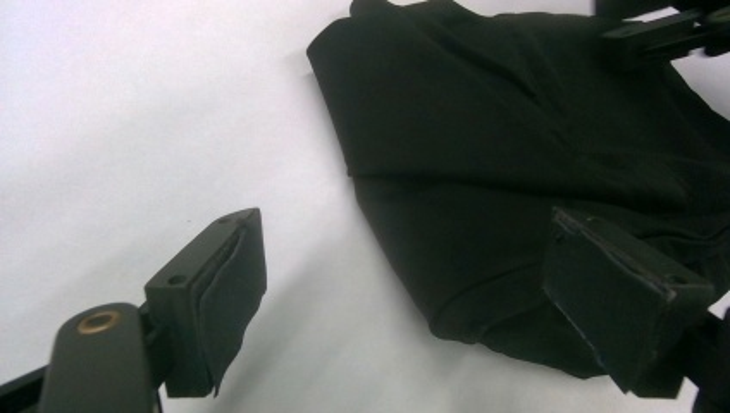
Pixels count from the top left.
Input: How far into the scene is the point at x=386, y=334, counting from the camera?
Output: About 13.7cm from the camera.
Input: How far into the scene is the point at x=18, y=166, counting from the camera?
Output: About 13.3cm from the camera.
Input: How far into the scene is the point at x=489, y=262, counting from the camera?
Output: About 16.3cm from the camera.
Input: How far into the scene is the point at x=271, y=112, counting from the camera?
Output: About 17.2cm from the camera.
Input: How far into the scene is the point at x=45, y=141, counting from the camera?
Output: About 14.0cm from the camera.
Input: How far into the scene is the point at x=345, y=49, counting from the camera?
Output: About 19.4cm from the camera.
